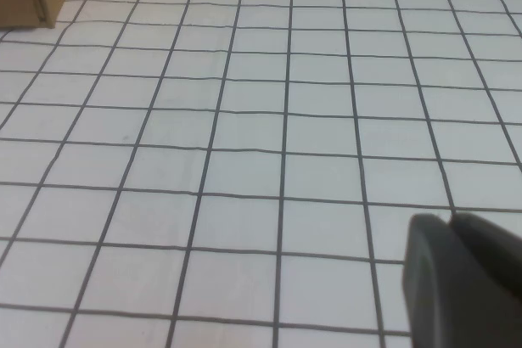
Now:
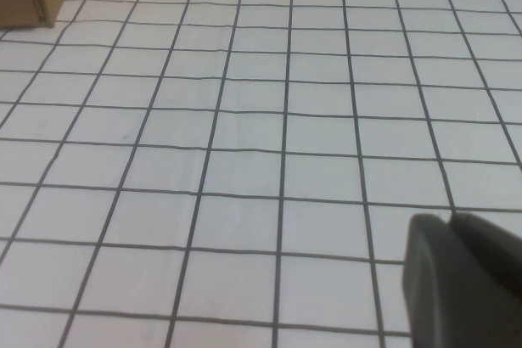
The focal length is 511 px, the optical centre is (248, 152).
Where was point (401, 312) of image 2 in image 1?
[401, 312]
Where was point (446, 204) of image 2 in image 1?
[446, 204]
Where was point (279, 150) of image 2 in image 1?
[279, 150]
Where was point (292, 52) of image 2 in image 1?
[292, 52]
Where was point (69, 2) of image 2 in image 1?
[69, 3]
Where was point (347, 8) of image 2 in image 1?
[347, 8]
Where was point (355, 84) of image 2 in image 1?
[355, 84]
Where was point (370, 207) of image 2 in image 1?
[370, 207]
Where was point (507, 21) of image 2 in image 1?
[507, 22]
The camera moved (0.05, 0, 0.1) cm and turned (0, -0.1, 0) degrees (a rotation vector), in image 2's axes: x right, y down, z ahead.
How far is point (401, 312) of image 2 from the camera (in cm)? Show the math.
Same point in image 1: (401, 312)
Lens distortion: small
With the camera's turn undone = (401, 312) rotated by (0, 0.1, 0) degrees = (402, 312)
Shift in x = 402 − 401 = 1 px, too small to triangulate
Depth ≈ 23.4 cm
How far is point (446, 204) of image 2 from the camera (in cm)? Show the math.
Same point in image 1: (446, 204)
Lens distortion: small
With the camera's turn undone = (446, 204) rotated by (0, 0.1, 0) degrees = (447, 204)
Shift in x = 447 − 446 = 1 px, too small to triangulate
Depth ≈ 28.1 cm
